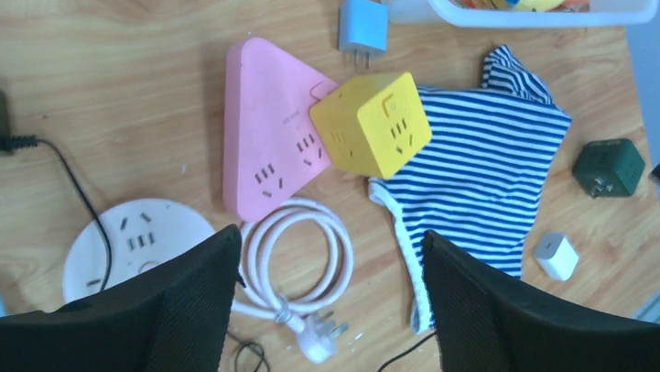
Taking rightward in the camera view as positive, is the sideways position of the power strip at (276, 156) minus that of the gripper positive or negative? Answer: Negative
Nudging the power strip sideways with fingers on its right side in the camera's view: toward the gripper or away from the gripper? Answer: Away from the gripper
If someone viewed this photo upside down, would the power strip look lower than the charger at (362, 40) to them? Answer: No
